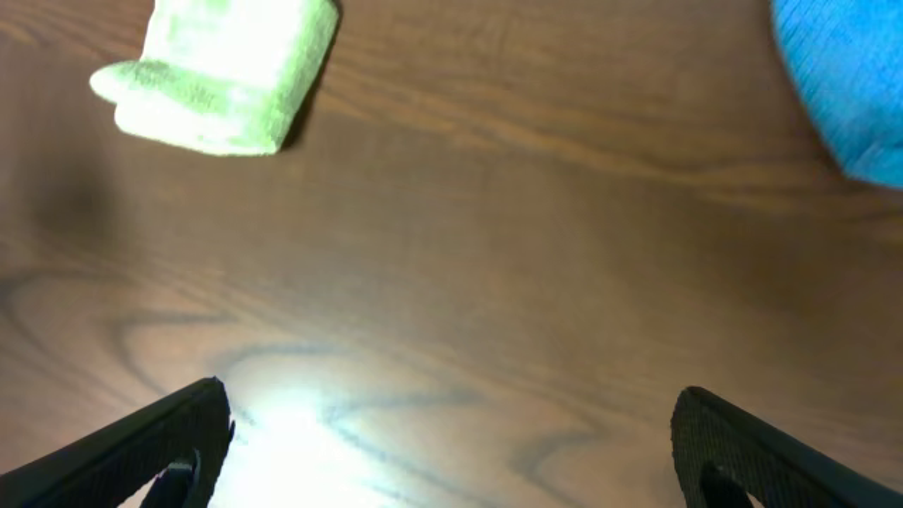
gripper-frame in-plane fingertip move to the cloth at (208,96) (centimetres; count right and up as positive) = [-18.7, 3.5]
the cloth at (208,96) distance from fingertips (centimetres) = 35.2
